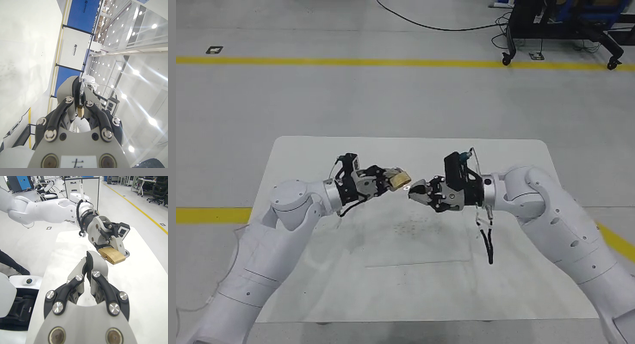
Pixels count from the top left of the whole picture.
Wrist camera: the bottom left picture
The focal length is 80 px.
Work out how far the spot at x=28, y=254 is from the camera's viewpoint. I need it in centimetres. Number only. Answer: 153
Check whether the distance from the camera to the spot at x=137, y=294 exceeds 40 cm. Yes or no? Answer: No.
Does the spot at x=139, y=206 fall at a range of less than 400 cm from the camera? Yes or no? Answer: Yes.
is the spot at x=11, y=251 nearer to camera compared to the spot at x=48, y=223
Yes or no? Answer: Yes.
Give me the range from the camera to the spot at x=144, y=314. I need it in centimetres. Number only. Answer: 25
camera to the spot at x=45, y=225 distance pls
I need it in centimetres. Number only. Answer: 221
